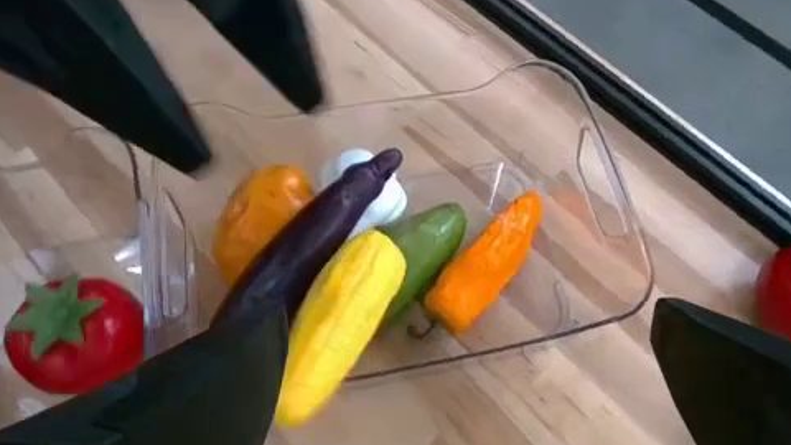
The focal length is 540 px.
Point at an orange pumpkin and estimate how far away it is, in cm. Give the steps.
Pixel: (267, 198)
Edges: (215, 256), (297, 169)
Apparent span = sqrt((297 - 215)^2 + (256 - 169)^2) = 120 px
Physical span: about 7.6 cm
Depth = focal length * physical span / apparent span = 540 * 7.6 / 120 = 34.2 cm
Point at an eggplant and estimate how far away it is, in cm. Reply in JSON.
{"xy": [276, 279], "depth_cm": 29.4}
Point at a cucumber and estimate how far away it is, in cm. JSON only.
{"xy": [425, 234], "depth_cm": 35.5}
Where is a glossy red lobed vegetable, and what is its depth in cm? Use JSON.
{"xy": [74, 338], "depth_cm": 29.3}
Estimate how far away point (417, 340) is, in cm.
36.5
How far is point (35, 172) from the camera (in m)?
0.398
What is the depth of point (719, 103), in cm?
155.6
